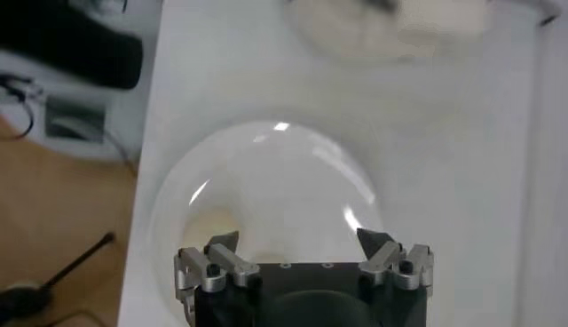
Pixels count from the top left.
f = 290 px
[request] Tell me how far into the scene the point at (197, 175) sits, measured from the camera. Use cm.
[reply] 39.0 cm
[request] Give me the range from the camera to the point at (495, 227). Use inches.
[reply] 17.8 in
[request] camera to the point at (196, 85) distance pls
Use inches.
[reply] 16.0 in
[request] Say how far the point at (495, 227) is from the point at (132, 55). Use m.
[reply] 0.972 m
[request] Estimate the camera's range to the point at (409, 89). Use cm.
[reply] 44.5 cm
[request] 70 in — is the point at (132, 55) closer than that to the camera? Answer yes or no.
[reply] Yes
